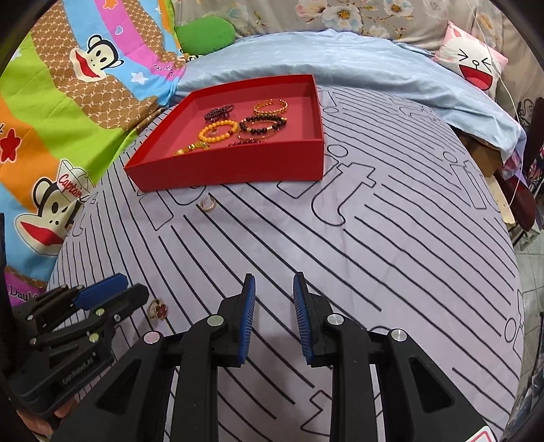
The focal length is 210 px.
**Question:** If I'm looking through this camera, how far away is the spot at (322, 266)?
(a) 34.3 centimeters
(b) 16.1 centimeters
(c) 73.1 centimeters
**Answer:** (b) 16.1 centimeters

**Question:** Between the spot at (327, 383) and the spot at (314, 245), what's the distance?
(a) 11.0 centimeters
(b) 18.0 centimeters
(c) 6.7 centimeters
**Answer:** (a) 11.0 centimeters

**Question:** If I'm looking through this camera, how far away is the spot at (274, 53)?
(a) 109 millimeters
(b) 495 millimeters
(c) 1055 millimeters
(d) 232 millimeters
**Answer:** (b) 495 millimeters

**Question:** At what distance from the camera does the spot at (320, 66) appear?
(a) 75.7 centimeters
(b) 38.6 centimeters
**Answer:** (b) 38.6 centimeters

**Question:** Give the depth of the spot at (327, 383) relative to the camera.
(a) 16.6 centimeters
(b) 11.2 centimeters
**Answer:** (b) 11.2 centimeters

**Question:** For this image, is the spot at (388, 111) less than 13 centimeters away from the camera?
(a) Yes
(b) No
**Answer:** (b) No

